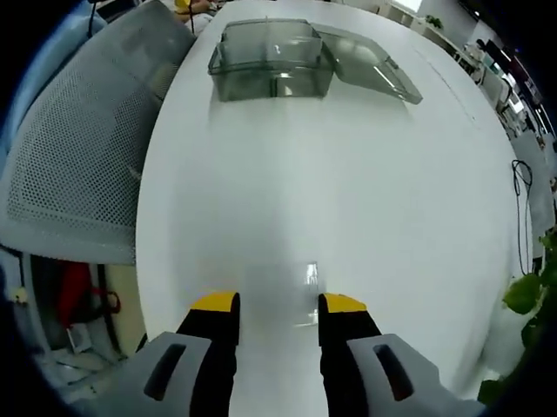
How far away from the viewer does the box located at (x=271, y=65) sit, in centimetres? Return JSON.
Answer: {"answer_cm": 11.5}
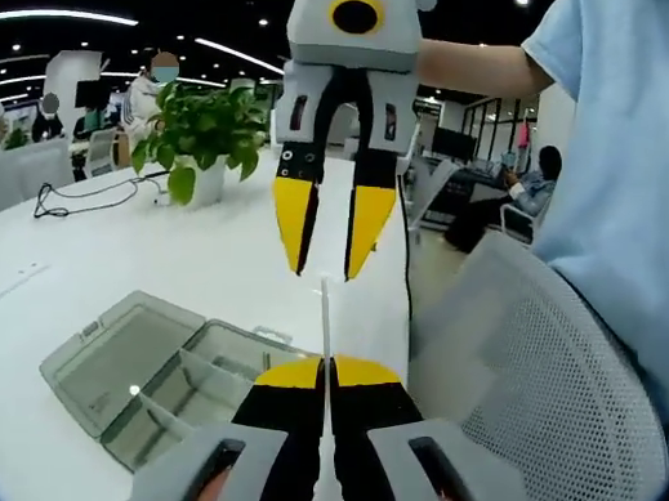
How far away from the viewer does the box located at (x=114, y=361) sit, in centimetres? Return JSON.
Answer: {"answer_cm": 16.9}
